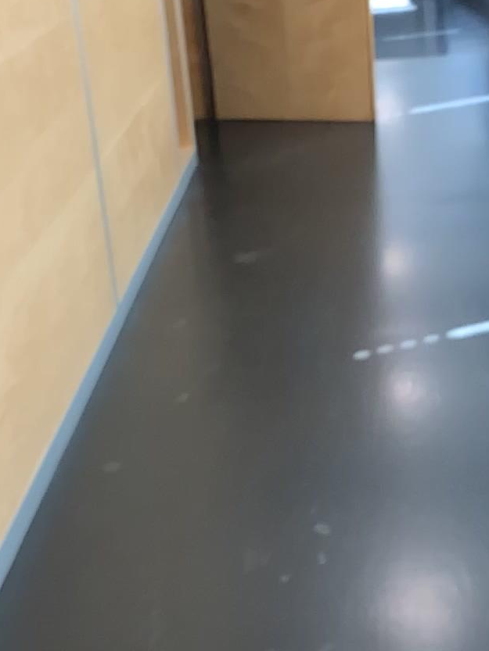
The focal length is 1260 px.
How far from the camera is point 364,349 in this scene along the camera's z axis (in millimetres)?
3971

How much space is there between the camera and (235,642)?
2615 millimetres

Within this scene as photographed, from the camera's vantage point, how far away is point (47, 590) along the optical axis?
9.40 ft

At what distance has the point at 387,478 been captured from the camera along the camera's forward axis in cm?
320

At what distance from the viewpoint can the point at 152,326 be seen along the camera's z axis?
4284 mm

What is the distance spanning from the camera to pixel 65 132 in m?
3.81

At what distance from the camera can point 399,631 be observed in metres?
2.60

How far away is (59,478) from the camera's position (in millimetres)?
3358

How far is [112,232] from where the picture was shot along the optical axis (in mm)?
4482

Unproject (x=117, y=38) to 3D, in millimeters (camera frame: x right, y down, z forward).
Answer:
(-477, -1081, 4765)

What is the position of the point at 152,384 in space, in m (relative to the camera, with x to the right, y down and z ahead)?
(-0.28, 0.18, 3.86)
